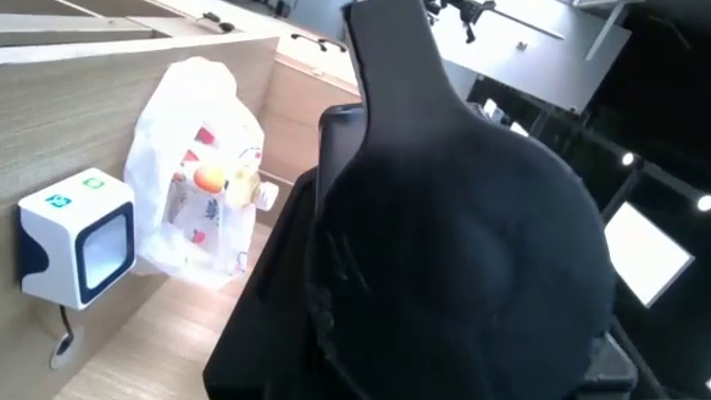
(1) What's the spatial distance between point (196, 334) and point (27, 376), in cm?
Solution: About 26.5 cm
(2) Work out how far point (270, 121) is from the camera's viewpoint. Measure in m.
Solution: About 0.989 m
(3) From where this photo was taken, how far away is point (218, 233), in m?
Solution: About 0.653 m
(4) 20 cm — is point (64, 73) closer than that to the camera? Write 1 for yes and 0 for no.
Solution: 0
